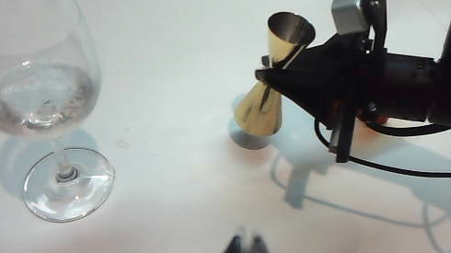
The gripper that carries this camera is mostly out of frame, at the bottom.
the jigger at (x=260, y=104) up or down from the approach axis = down
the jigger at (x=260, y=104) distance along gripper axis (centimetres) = 29.2
